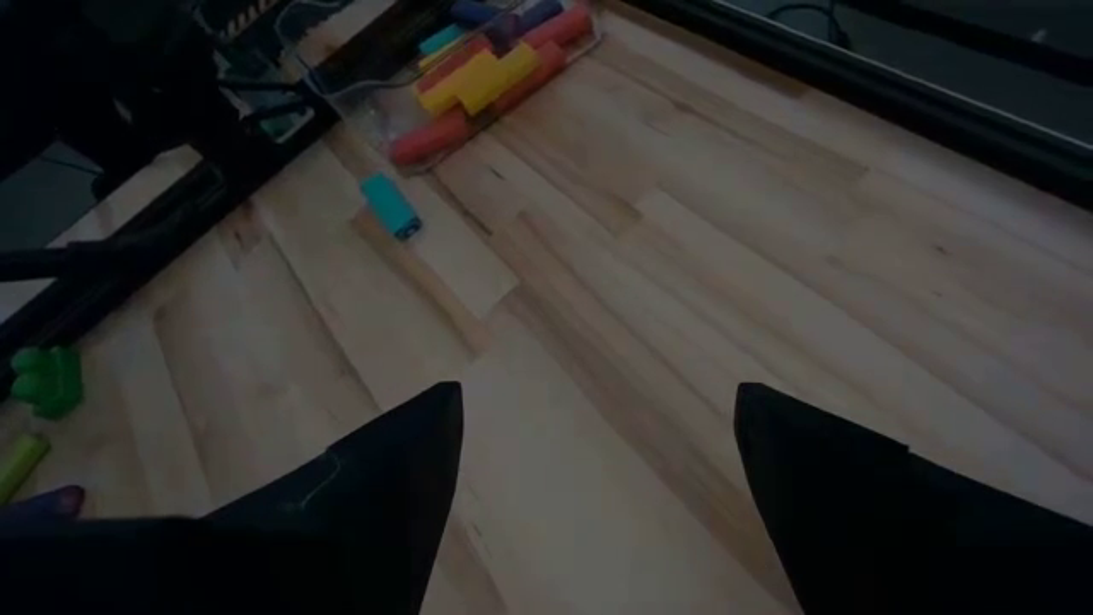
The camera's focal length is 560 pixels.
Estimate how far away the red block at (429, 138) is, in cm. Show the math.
Real span ≈ 7.7 cm
Opposite edges: (391, 158), (467, 120)
Span in pixels = √((467 - 391)² + (158 - 120)²) = 85 px
Depth = focal length · real span / span in pixels = 560 · 7.7 / 85 = 50.7 cm
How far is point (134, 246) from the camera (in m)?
0.530
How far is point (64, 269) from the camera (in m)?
0.497
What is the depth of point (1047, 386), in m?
0.277
